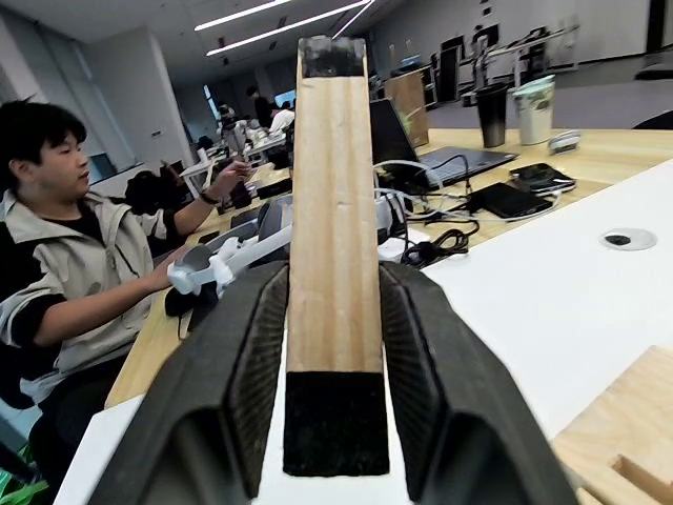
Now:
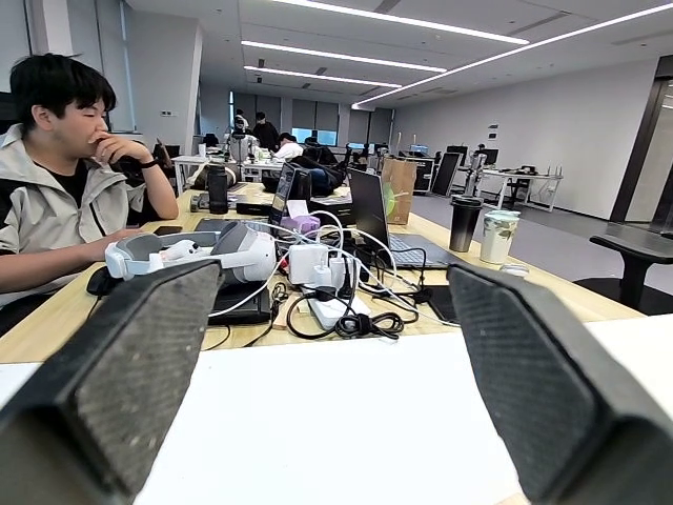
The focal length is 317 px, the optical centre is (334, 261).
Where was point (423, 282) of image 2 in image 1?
[471, 190]
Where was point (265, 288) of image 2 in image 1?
hidden
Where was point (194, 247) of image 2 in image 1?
[240, 242]
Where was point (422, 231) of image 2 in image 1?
[448, 142]
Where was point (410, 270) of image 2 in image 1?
[452, 184]
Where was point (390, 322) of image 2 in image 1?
[453, 239]
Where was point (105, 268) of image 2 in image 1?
[174, 289]
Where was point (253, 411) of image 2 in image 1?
hidden
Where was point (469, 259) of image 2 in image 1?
[509, 149]
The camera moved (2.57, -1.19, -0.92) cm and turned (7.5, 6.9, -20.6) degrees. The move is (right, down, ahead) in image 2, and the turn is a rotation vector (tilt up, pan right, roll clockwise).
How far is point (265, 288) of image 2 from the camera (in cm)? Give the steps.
In image 1: hidden, so can't triangulate
Depth ~ 64.1 cm
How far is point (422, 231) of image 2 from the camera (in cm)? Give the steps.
In image 1: (448, 142)
Lens distortion: small
Corrected for the turn = (448, 142) rotated by (-7.5, -6.9, 20.6) degrees = (429, 227)
Disparity in x = 429 - 422 = 7 px, too small to triangulate
Depth ~ 133.2 cm
